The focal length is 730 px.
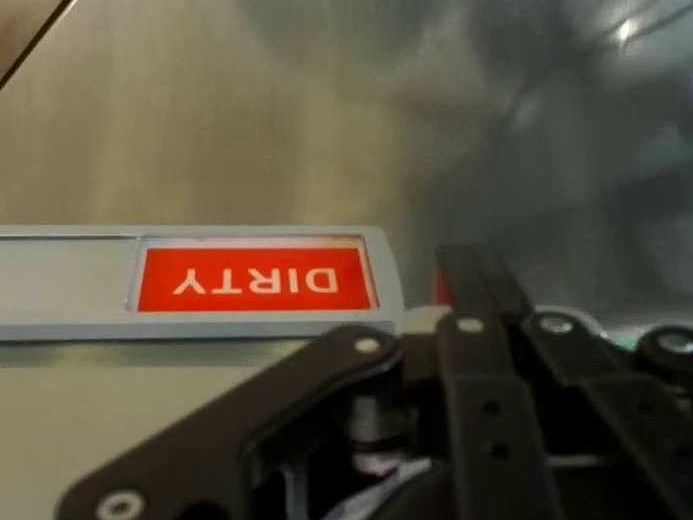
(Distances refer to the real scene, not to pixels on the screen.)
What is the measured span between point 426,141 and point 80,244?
176 millimetres

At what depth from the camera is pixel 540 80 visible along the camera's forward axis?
44.0cm

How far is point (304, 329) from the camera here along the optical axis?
232 millimetres

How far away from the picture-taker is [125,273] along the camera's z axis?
0.243 metres

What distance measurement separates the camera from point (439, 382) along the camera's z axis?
111 mm

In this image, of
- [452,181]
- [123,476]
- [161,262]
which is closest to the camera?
[123,476]

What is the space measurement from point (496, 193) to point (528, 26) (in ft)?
0.839

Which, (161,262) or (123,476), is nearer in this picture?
(123,476)

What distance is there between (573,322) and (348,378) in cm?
4.5

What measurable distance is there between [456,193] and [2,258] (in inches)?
7.19

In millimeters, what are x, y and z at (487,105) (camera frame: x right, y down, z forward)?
(77, -85, 401)

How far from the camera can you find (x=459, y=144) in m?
0.359

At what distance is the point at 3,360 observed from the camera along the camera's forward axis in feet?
0.704

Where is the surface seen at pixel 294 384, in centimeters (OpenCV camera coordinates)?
(-0.8, 1.8, 11.0)

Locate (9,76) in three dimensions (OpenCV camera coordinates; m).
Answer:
(-0.183, -0.100, 0.392)

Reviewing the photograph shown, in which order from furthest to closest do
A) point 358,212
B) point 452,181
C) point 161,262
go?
point 452,181 > point 358,212 > point 161,262

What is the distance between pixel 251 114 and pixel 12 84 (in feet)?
0.402

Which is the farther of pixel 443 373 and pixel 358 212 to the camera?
pixel 358 212

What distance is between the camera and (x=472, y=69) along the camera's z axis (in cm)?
44.4

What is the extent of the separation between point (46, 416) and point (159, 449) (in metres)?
0.115

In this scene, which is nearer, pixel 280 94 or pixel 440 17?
pixel 280 94

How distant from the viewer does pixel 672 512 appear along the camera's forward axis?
8.1 cm

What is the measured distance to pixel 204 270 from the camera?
24.8 cm
